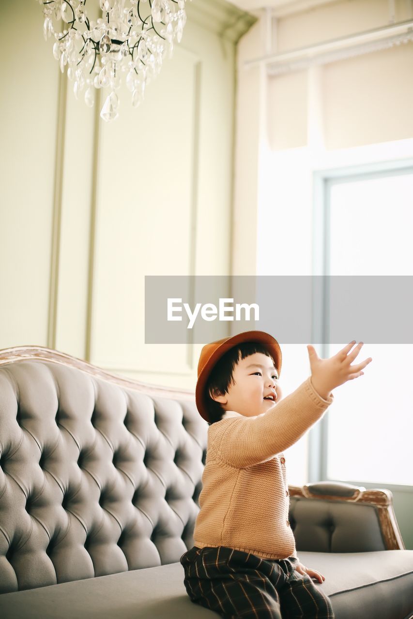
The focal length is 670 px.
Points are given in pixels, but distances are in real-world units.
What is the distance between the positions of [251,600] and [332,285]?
9.00 feet

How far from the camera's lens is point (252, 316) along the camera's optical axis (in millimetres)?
3676

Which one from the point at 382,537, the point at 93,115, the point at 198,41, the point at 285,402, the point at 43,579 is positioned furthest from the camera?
the point at 198,41

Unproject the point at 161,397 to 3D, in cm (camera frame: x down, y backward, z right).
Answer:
(35, -265, -18)

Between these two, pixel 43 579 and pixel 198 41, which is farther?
pixel 198 41

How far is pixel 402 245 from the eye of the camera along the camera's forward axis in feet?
12.6

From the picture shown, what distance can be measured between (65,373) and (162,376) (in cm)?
108

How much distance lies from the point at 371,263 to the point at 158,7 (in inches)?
89.2

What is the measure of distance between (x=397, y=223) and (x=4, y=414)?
8.84 ft

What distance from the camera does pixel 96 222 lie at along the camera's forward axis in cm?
294

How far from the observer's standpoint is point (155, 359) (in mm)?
3238

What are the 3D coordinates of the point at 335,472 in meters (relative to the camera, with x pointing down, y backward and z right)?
(0.96, -3.95, 0.76)

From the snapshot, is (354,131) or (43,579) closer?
(43,579)

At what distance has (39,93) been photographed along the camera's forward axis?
2.74m

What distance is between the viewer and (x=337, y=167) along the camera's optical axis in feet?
13.2

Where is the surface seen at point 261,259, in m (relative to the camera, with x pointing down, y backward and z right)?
(-0.28, -3.74, 0.31)

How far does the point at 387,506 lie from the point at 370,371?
1444mm

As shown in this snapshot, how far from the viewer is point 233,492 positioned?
1702 millimetres

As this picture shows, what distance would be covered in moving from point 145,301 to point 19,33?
4.16 ft

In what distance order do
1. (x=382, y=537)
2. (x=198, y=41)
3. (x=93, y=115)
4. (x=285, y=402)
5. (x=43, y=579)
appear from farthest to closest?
(x=198, y=41) > (x=93, y=115) > (x=382, y=537) > (x=43, y=579) > (x=285, y=402)

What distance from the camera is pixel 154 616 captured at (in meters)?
1.56

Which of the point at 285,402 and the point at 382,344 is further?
the point at 382,344

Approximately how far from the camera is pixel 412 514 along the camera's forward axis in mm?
3543
